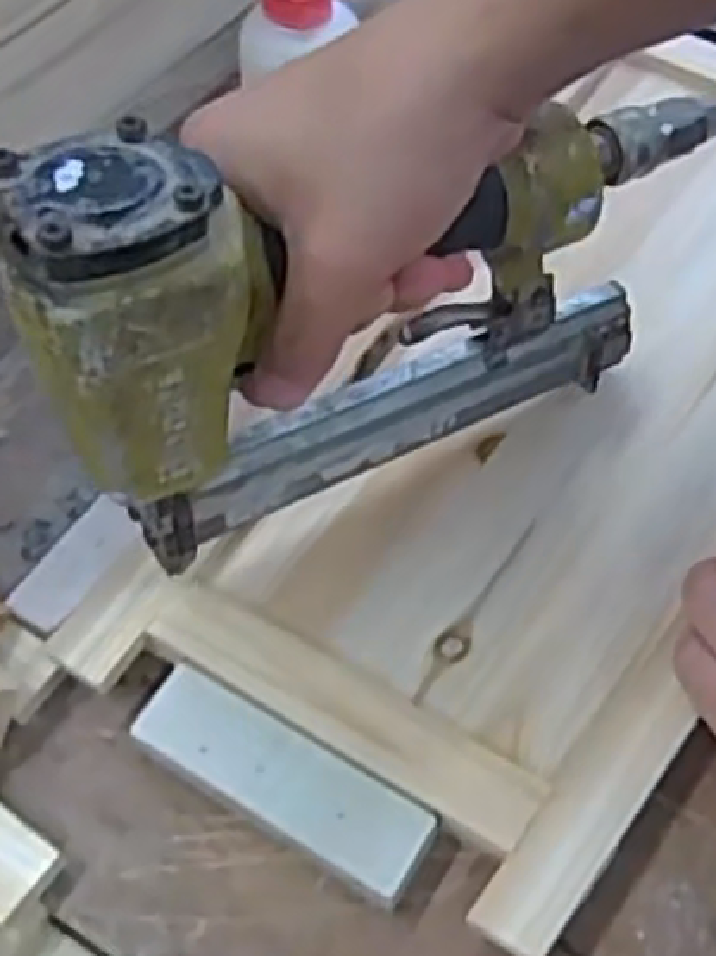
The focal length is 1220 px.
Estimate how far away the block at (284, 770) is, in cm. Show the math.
Opposite edges: (153, 695), (417, 867)
Actual span: about 10.9 cm
Span in pixels = sqrt((417 - 153)^2 + (867 - 695)^2) = 315 px
Distance from the camera = focal length * actual span / span in pixels = 1220 * 10.9 / 315 = 42.2 cm
